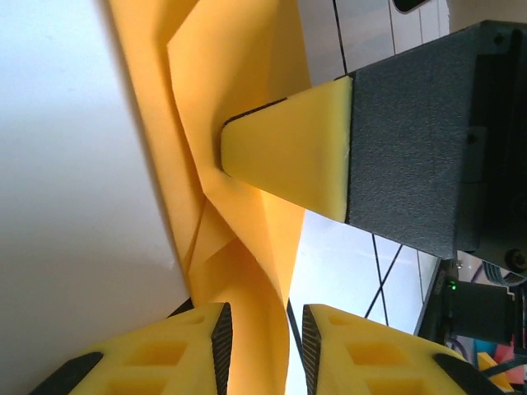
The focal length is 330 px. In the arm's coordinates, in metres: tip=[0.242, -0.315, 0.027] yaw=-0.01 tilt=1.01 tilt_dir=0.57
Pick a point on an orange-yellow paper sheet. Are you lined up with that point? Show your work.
Orange-yellow paper sheet: at (207, 61)
Spot straight below the gripper: (221, 306)
Offset right in the image ≈ -0.010 m
Offset up in the image ≈ 0.075 m
Image right, in the arm's axes = (cos(yaw), sin(yaw)) = (cos(-0.01), sin(-0.01)) = (1.000, -0.010)
Image up, in the arm's axes = (-sin(yaw), cos(yaw)) = (0.010, 1.000)
Move = offset right × image right + offset up × image up = -0.010 × (1.000, -0.010) + 0.075 × (0.010, 1.000) = (-0.009, 0.075) m
Goal = tip + move = (0.242, -0.315) + (-0.009, 0.075) = (0.233, -0.240) m
Length of the move = √((-0.009)² + 0.075²) = 0.076 m
Lined up (within 0.02 m)? 0.076 ≥ 0.02, so no
